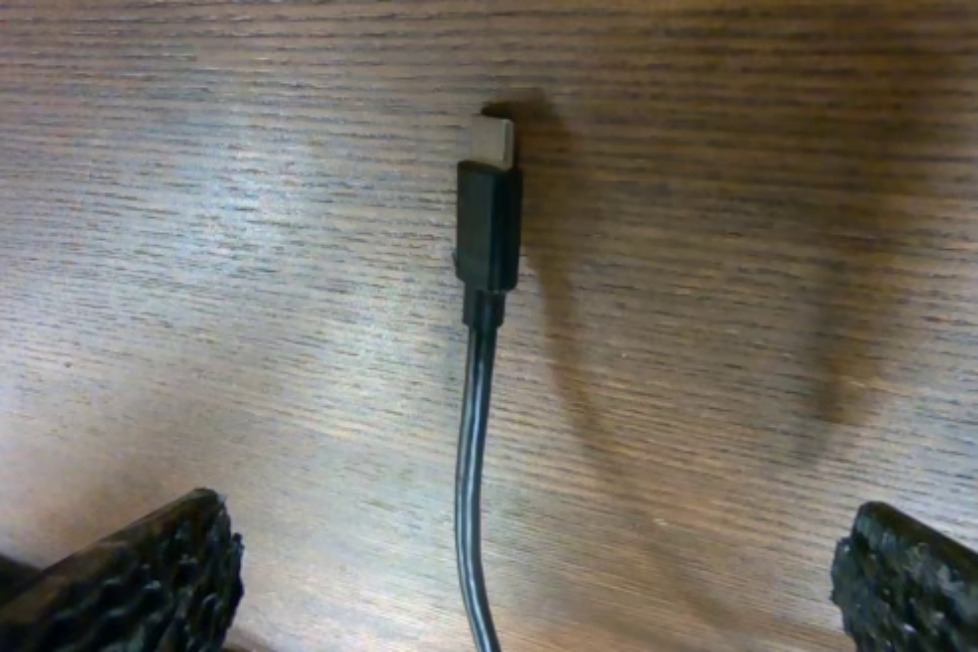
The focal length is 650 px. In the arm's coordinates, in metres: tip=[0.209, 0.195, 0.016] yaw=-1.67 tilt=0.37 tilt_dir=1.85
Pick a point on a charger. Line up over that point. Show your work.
Charger: at (472, 456)
Spot straight below the gripper: (597, 409)
Error right in the image: about -0.018 m
Error up in the image: about -0.004 m
Image right, in the arm's axes = (cos(yaw), sin(yaw)) = (cos(-1.67), sin(-1.67)) = (-0.099, -0.995)
Image up, in the arm's axes = (-sin(yaw), cos(yaw)) = (0.995, -0.099)
Move = error right * image right + error up * image up = -0.018 * (-0.099, -0.995) + (-0.004) * (0.995, -0.099) = (-0.002, 0.018) m
Goal = tip + move = (0.209, 0.195) + (-0.002, 0.018) = (0.207, 0.213) m
Distance to move = sqrt((-0.002)^2 + 0.018^2) = 0.018 m
Lined up to begin with (within 0.02 m)? 0.018 < 0.02, so yes
